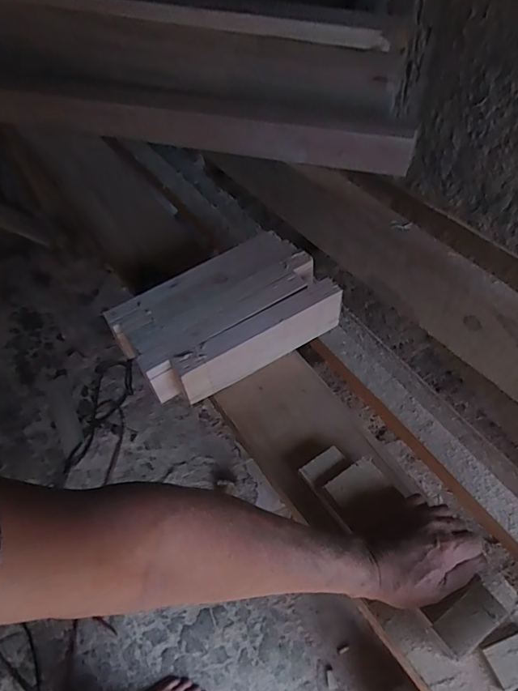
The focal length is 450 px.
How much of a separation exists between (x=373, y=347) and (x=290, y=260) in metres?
0.22

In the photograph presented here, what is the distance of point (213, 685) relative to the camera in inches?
36.29

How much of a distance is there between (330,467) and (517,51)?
774 mm

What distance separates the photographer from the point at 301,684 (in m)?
0.91

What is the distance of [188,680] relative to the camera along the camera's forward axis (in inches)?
36.60

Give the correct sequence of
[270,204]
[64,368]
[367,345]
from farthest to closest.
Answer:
1. [64,368]
2. [270,204]
3. [367,345]

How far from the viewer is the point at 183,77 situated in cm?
99.3

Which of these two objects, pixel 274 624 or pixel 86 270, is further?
pixel 86 270

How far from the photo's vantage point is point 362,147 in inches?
34.49

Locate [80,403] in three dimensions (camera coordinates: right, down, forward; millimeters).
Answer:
(-547, 192, 1420)

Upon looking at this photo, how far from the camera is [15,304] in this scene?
166.0cm

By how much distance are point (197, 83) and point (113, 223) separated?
1.561 ft

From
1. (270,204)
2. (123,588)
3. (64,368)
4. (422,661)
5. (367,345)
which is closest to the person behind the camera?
(123,588)

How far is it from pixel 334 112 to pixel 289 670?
1181 mm

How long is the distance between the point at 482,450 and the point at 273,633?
2.278ft

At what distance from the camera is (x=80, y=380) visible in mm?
1460

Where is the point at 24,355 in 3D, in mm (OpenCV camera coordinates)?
(-760, 47, 1542)

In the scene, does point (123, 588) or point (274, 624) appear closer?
point (123, 588)

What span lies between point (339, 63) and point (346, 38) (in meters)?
0.05

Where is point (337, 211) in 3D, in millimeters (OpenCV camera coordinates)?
(153, -246, 910)

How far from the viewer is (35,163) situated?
126.6cm

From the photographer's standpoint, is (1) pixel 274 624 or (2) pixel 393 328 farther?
(2) pixel 393 328

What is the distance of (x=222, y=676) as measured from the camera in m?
0.93
